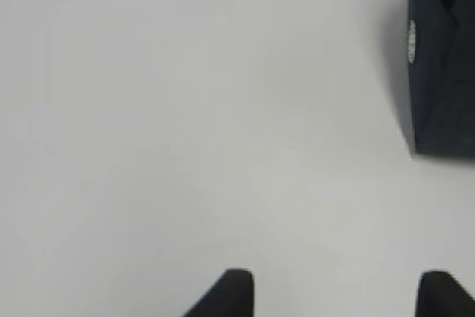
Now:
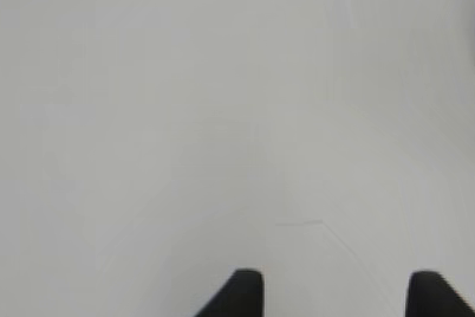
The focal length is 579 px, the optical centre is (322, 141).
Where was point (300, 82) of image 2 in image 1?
[205, 104]
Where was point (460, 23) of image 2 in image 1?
[355, 28]
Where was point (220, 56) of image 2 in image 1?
[120, 88]
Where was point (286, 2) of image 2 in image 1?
[183, 27]
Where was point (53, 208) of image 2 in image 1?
out of view
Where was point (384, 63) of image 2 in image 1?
[287, 75]
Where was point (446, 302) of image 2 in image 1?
on the gripper
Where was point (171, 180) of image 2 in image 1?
[80, 222]
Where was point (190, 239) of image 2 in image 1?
[106, 280]
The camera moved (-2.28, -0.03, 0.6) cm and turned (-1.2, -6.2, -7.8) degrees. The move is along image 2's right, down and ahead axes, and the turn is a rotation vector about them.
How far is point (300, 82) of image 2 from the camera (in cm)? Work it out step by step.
Match in image 1: (205, 104)
Lens distortion: small
With the camera's turn undone = (205, 104) rotated by (1.2, 6.2, 7.8) degrees = (276, 81)
Disparity in x = 276 − 300 = -24 px
Pixels from centre = 276 − 322 = -46 px
Depth = (focal length × move right − pixels from centre × move ahead) ÷ disparity = (579 × (-2.28) − (-46) × 0.6) ÷ (-24) = (-1320.12 − (-27.6)) ÷ (-24) = -1292.52 ÷ (-24) = 53.9 cm
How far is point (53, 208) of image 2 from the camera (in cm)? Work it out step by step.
Match in image 1: out of view, so can't triangulate
Depth ≈ 45.7 cm
